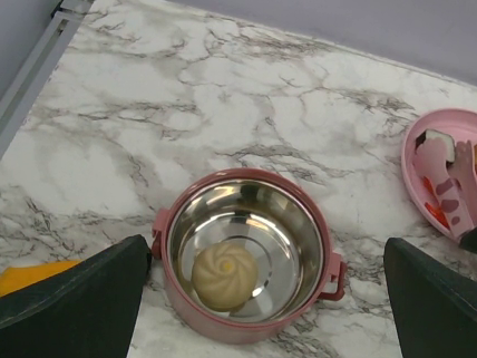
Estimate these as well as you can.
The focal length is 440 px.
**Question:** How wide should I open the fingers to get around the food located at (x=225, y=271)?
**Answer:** 57 millimeters

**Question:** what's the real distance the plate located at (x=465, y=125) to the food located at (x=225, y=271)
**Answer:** 383 millimeters

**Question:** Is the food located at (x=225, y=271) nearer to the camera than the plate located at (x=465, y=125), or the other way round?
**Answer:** The food

